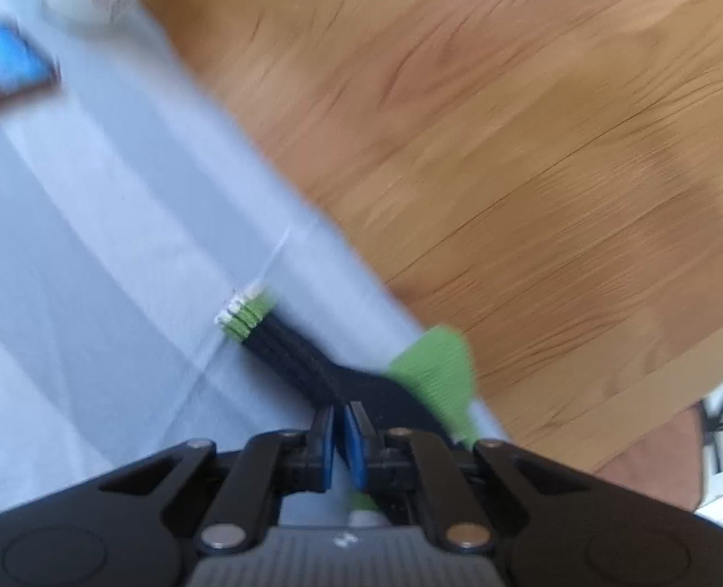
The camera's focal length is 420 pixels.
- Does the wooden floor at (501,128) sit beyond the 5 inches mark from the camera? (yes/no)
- yes
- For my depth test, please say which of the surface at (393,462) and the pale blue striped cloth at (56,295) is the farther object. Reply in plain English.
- Between the surface at (393,462) and the pale blue striped cloth at (56,295), the more distant from the lens is the pale blue striped cloth at (56,295).
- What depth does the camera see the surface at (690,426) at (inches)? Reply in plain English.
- In this image, the depth of the surface at (690,426) is roughly 15.6 inches.
